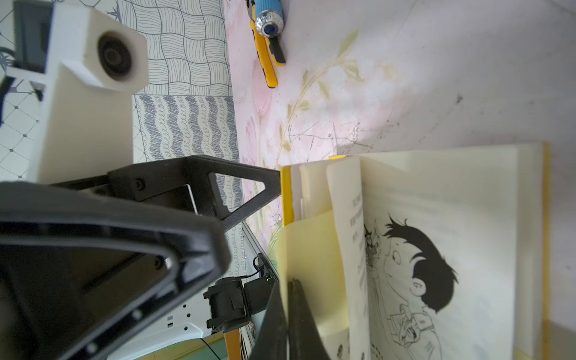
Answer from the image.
Prompt: What's the camera depth reading for the point at (304,115)? Use a full sentence.
Response: By my estimate, the point at (304,115) is 264 millimetres from the camera.

Prompt: What's the camera depth reading for the point at (172,329)? Use a full sentence.
Response: By my estimate, the point at (172,329) is 350 millimetres from the camera.

Prompt: What's the camera depth reading for the point at (403,233)? Use a full sentence.
Response: By my estimate, the point at (403,233) is 127 millimetres from the camera.

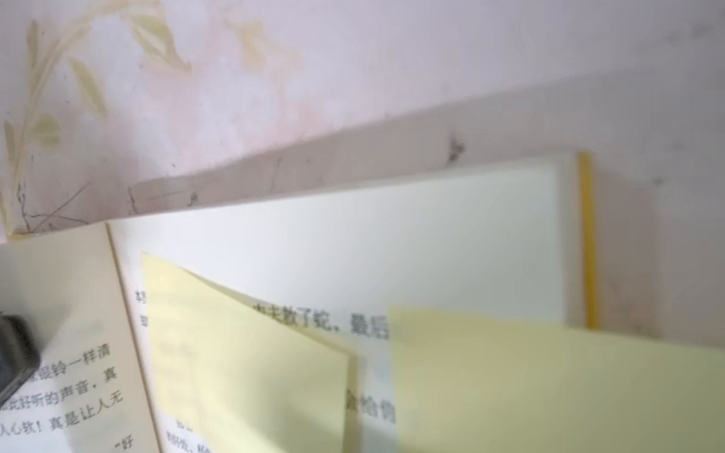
Prompt: What's the camera depth reading for the point at (107,272)? Use a full sentence.
Response: By my estimate, the point at (107,272) is 129 millimetres from the camera.

Prompt: What's the camera depth reading for the point at (395,56)? Use a full sentence.
Response: By my estimate, the point at (395,56) is 88 millimetres from the camera.

Prompt: What's the camera depth reading for the point at (375,276)? Use a full sentence.
Response: By my estimate, the point at (375,276) is 88 millimetres from the camera.

